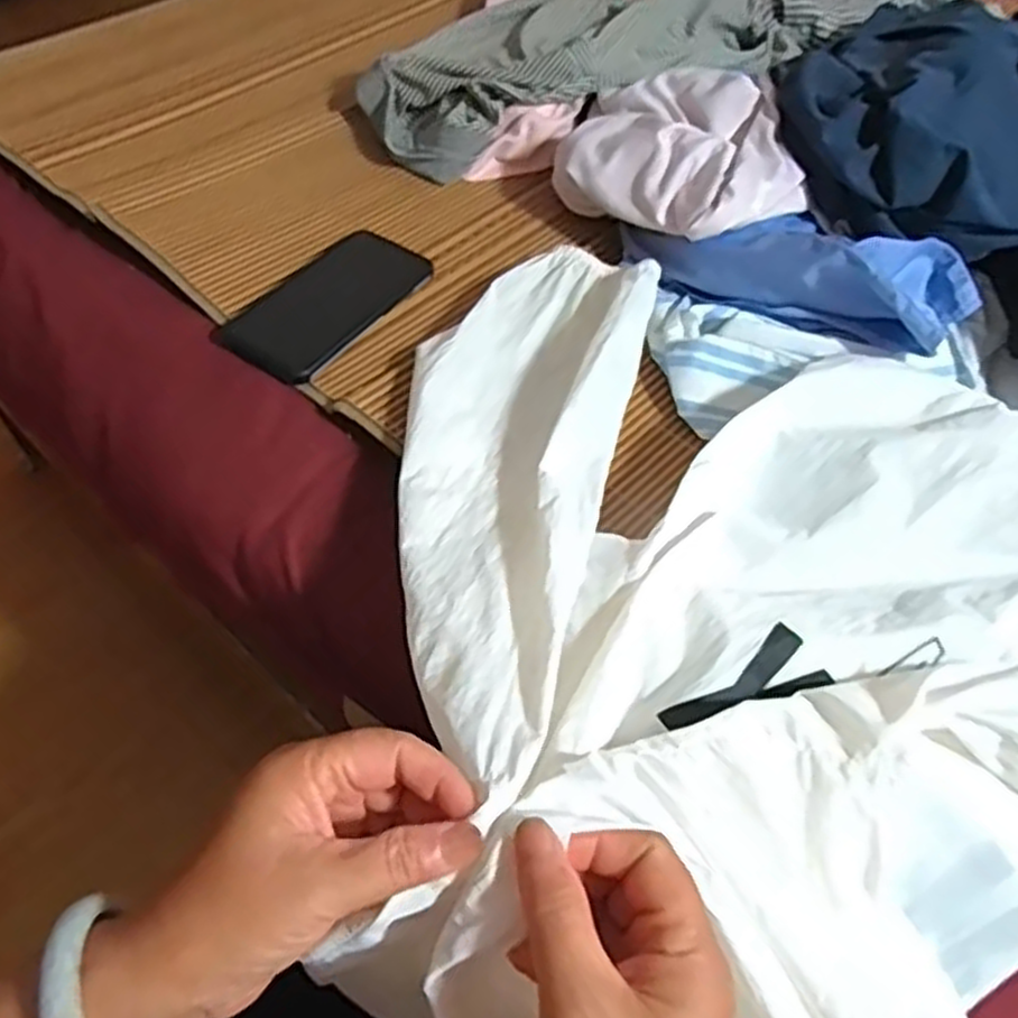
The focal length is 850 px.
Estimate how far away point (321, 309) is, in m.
0.626
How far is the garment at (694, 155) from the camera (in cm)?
68.0
